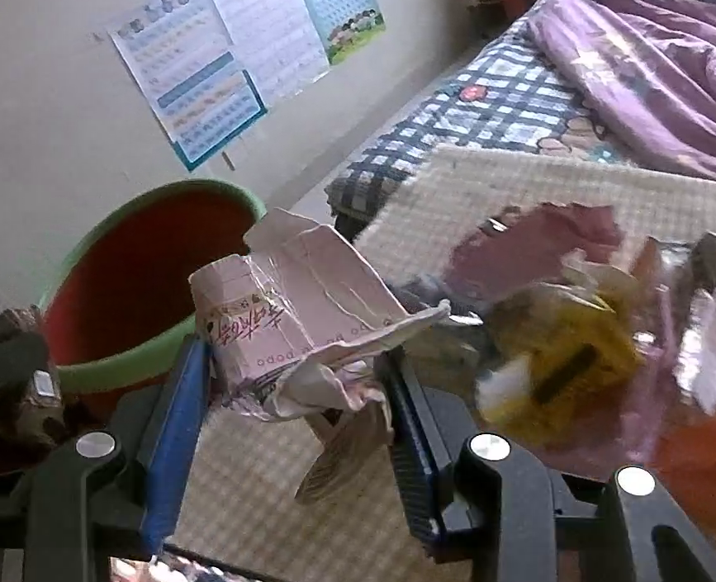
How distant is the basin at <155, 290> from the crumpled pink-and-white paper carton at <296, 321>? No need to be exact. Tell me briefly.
Best guess: 0.43 m.

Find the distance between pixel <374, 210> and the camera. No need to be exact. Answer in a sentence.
I'd say 1.05 m.

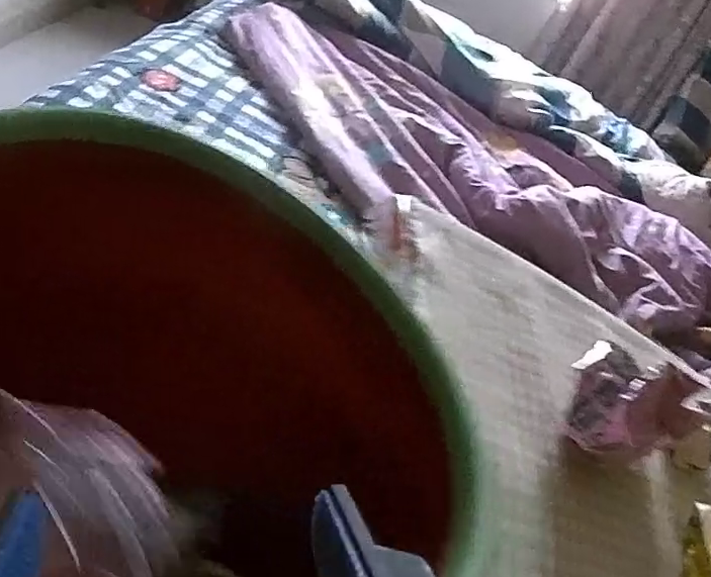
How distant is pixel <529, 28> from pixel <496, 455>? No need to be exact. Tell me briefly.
Best guess: 2.80 m.

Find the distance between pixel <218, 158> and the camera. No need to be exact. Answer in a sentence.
I'd say 0.25 m.

